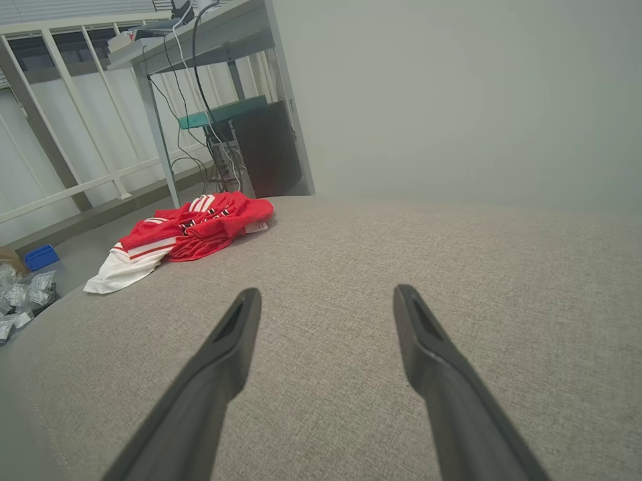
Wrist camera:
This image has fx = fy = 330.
Q1. The surface at x=305, y=380 — depth?
1. 45.4 cm 2. 95.6 cm 3. 21.5 cm
A1. 3. 21.5 cm

Q2. Find the depth of the surface at x=333, y=346.
1. 10.8 cm 2. 23.4 cm
A2. 2. 23.4 cm

Q3. Give the 3D distance separating the surface at x=603, y=188 and the surface at x=305, y=380.
1. 44.9 cm 2. 89.4 cm 3. 126.2 cm 4. 63.4 cm
A3. 4. 63.4 cm

Q4. How far does the camera sit from the surface at x=402, y=407?
1. 10.4 cm 2. 18.1 cm
A4. 2. 18.1 cm

Q5. i need the depth for the surface at x=523, y=286
1. 7.5 cm 2. 24.4 cm 3. 13.5 cm 4. 44.2 cm
A5. 2. 24.4 cm

Q6. distance camera the surface at x=603, y=188
1. 23.2 cm 2. 56.2 cm 3. 36.1 cm 4. 14.9 cm
A6. 2. 56.2 cm

